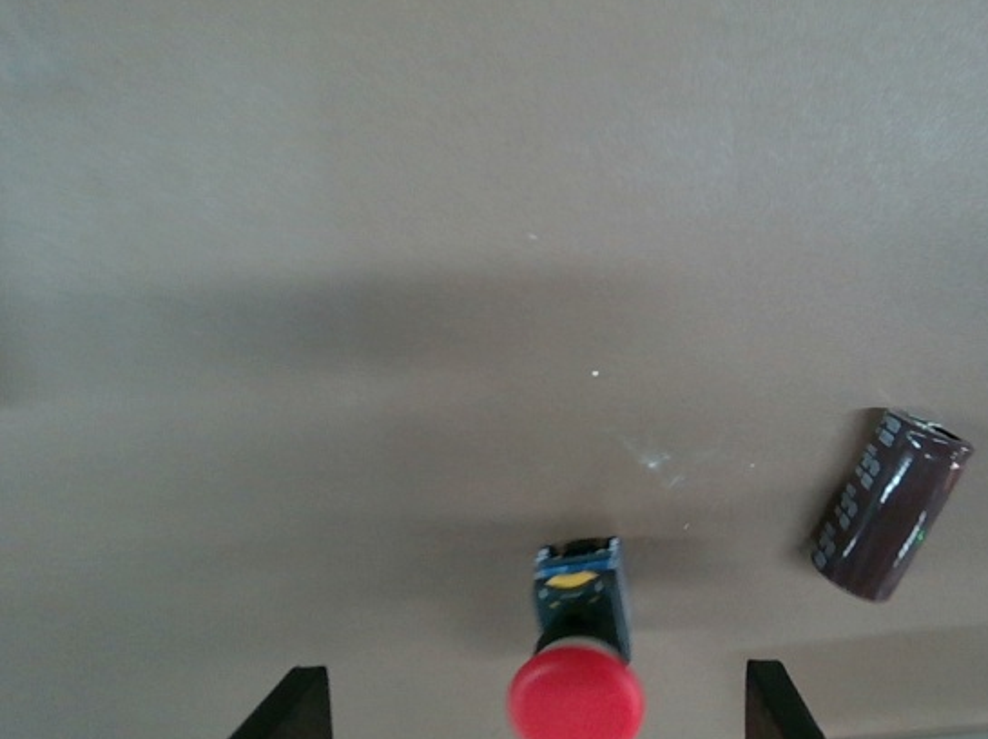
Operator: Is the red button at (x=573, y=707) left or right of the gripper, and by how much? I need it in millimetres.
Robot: right: 7 mm
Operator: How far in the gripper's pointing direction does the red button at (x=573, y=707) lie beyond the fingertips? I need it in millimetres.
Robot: 29 mm
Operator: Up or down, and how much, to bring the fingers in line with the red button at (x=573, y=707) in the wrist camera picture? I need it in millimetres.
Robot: down: 22 mm
